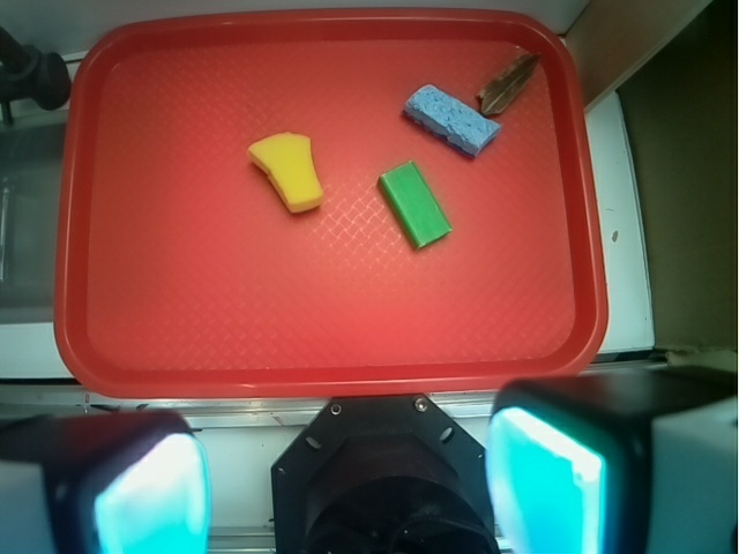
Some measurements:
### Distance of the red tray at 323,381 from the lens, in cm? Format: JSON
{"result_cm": 27.1}

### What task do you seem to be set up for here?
Picking up small objects

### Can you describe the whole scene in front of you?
I'm looking down at a red tray with rounded corners, holding a yellow piece with curved-in sides, a green rectangular block, a blue sponge-like piece and a brown, pointed object that looks like wood or a dried leaf. At the bottom of my view are two dark gripper fingers with glowing cyan-white faces and a black mount between them. White surfaces and a grey bin surround the tray, with brown panels on the right.

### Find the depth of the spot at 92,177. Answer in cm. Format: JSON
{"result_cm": 30.1}

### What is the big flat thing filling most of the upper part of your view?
A red tray

